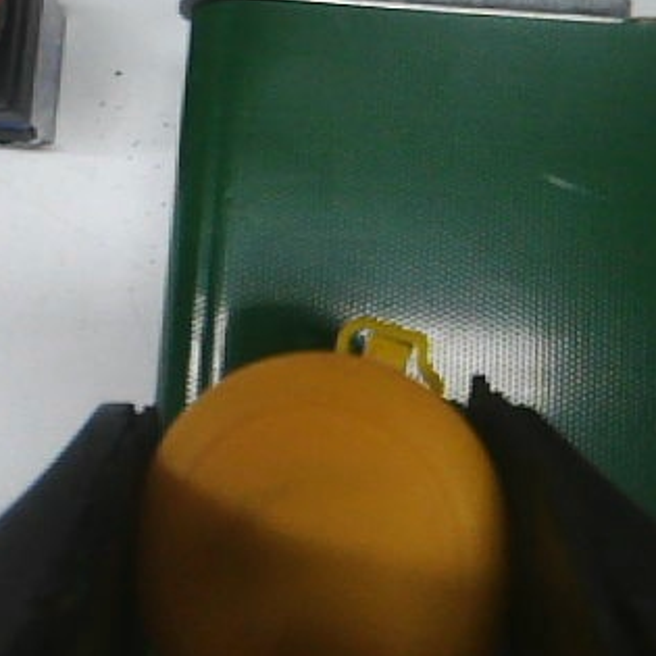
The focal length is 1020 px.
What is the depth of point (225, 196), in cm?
18.0
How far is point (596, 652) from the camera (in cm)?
7.5
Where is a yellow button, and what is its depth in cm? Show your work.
Pixel: (321, 532)
Opposite edges: (140, 558), (505, 558)
Apparent span = 505 - 140 = 365 px
True span ≈ 3.6 cm
Distance from the camera = focal length · true span / apparent span = 1020 · 3.6 / 365 = 10.1 cm
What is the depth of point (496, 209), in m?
0.182
